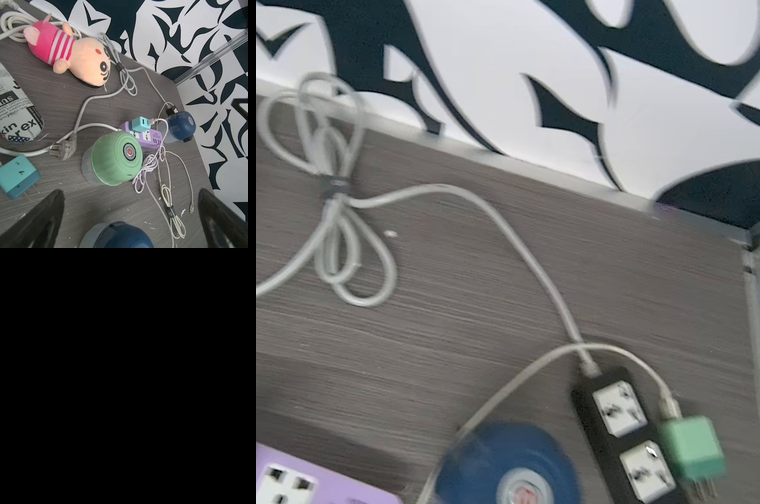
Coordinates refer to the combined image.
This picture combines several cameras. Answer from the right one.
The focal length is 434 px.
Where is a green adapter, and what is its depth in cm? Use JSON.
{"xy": [692, 443], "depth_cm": 37.2}
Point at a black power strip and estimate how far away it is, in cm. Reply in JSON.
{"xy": [629, 471], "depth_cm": 34.3}
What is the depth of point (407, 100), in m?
0.451
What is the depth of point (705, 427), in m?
0.381
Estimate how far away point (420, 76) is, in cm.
42.8
